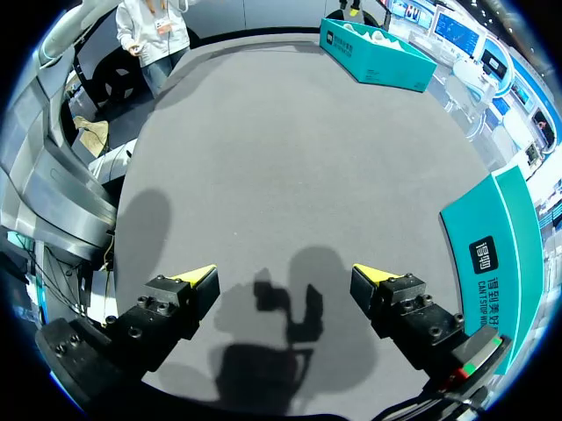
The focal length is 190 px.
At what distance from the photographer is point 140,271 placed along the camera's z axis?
0.219m

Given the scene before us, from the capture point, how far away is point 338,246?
243 mm

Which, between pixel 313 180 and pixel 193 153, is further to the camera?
pixel 193 153

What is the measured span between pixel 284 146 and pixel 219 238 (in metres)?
0.187

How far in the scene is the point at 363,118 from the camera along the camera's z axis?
354 mm

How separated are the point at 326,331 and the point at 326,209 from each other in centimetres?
17.2

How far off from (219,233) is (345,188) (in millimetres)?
202

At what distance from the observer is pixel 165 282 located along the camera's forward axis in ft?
0.227

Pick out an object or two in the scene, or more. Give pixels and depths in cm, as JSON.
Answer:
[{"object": "table", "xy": [291, 157], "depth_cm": 30.6}]

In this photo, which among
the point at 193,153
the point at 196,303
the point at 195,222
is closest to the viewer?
the point at 196,303

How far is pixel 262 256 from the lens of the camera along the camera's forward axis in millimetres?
238

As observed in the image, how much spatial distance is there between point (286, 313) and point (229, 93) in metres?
0.478

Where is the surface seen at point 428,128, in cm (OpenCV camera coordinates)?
(38.6, -19.7, 35.8)

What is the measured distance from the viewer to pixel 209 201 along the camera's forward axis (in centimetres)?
27.3

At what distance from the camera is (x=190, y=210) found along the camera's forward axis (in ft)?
0.871

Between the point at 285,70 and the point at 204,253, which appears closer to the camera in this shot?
the point at 204,253

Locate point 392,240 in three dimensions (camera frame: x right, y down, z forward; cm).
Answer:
(16.3, 5.8, 24.3)

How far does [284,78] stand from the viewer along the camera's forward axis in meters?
0.425
